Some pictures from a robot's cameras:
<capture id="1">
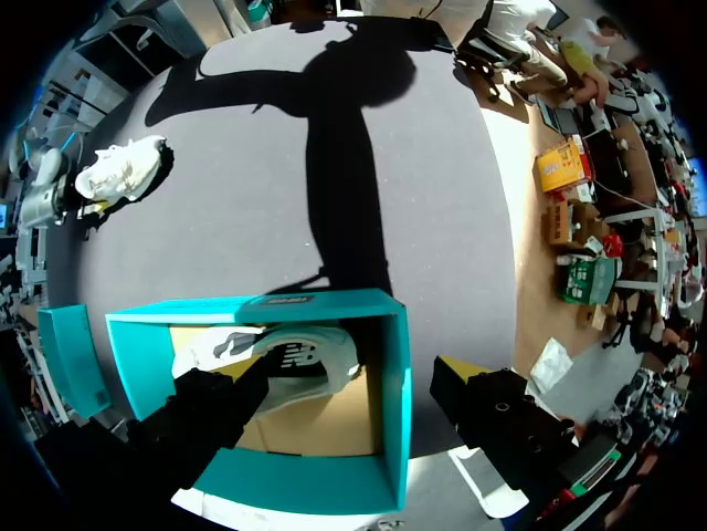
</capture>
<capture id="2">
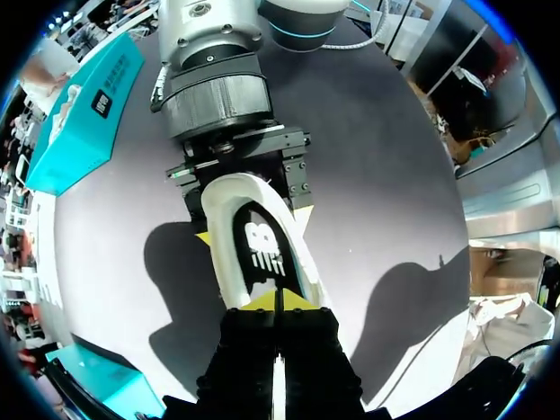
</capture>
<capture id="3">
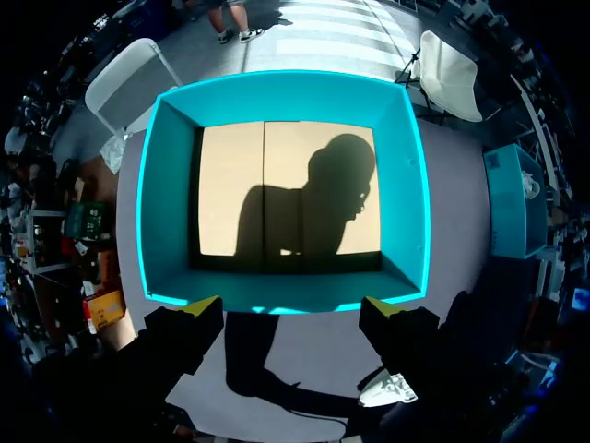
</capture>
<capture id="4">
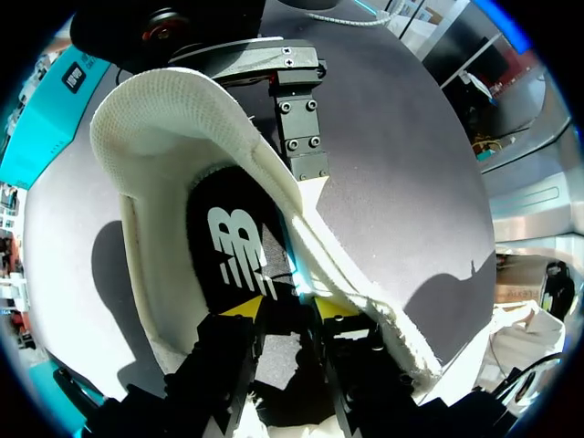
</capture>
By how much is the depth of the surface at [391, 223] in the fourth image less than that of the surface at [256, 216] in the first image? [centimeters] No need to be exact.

16 centimetres

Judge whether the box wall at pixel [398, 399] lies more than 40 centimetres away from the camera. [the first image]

No

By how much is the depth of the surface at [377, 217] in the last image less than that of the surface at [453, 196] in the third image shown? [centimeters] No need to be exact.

19 centimetres

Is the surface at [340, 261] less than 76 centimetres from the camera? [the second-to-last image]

Yes

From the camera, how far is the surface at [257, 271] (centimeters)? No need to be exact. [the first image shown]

31 centimetres

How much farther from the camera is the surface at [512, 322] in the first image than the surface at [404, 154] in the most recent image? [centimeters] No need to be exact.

15 centimetres

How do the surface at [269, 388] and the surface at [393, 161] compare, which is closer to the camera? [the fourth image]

The surface at [269, 388]

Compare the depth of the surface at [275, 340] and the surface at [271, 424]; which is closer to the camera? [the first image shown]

The surface at [275, 340]

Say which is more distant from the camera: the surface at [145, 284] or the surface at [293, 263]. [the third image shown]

The surface at [293, 263]

